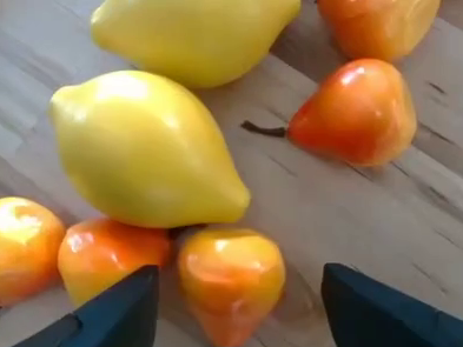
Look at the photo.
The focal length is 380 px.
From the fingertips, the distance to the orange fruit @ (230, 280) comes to 0.008 metres.
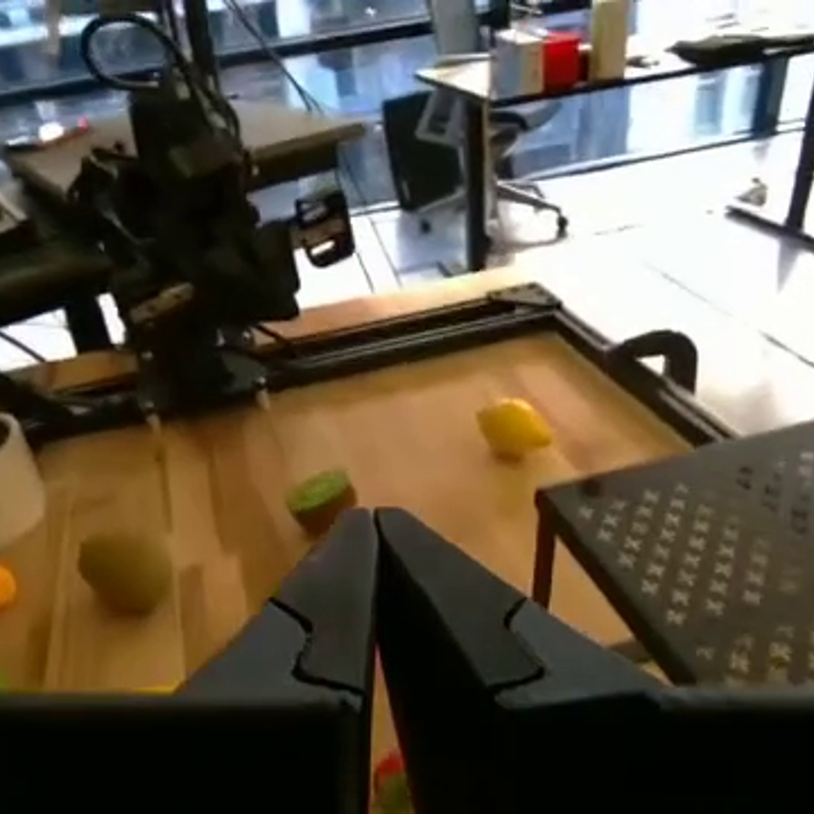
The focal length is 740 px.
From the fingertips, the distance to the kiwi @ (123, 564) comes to 0.406 metres.
